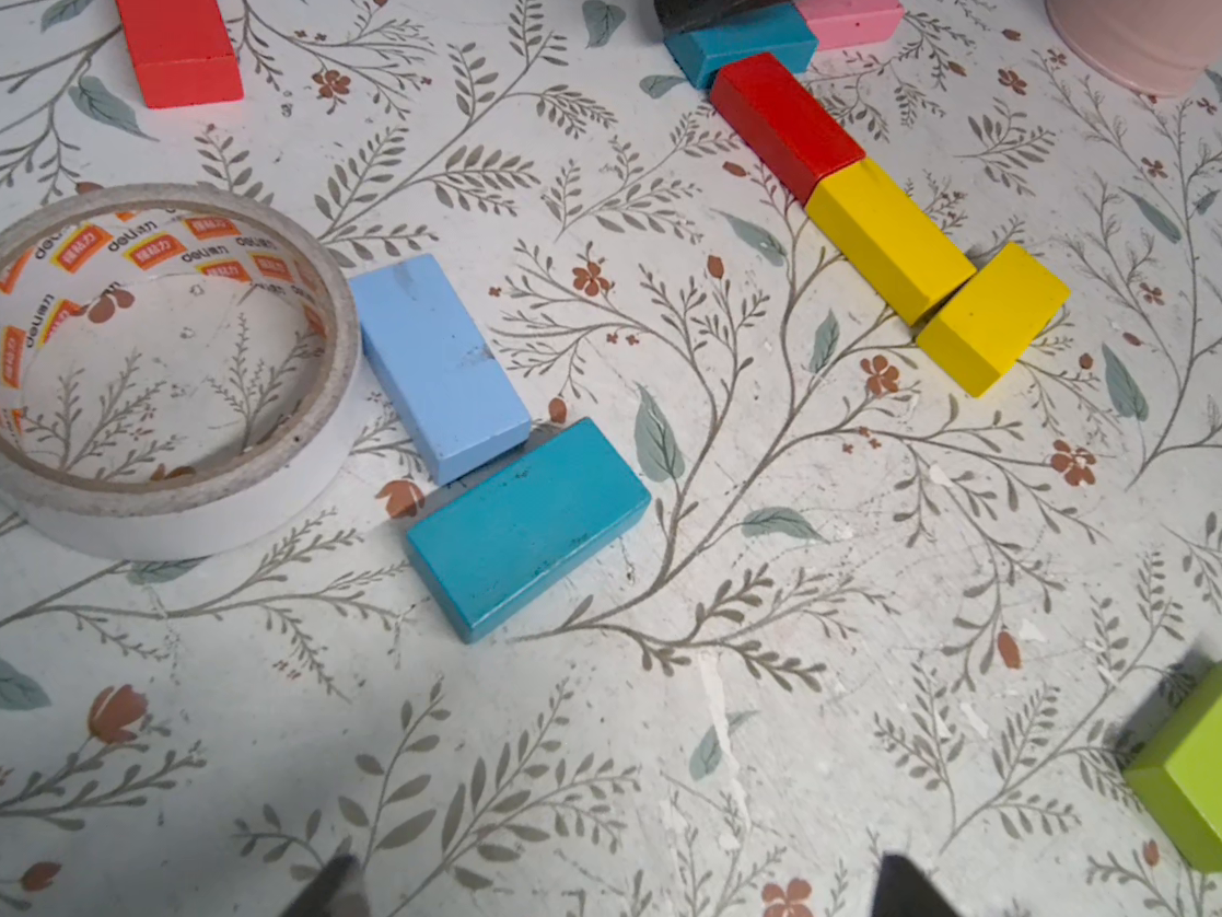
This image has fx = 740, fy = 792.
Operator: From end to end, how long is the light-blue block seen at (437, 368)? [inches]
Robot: 2.5 in, roughly.
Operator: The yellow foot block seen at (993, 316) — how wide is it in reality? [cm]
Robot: Around 3.0 cm across.
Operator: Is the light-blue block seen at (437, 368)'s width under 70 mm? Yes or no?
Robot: Yes.
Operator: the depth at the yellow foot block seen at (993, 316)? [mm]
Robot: The camera is 264 mm from the yellow foot block seen at (993, 316).
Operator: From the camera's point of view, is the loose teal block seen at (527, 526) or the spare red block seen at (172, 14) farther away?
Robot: The spare red block is more distant.
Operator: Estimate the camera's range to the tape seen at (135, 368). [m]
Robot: It's roughly 0.199 m from the lens.
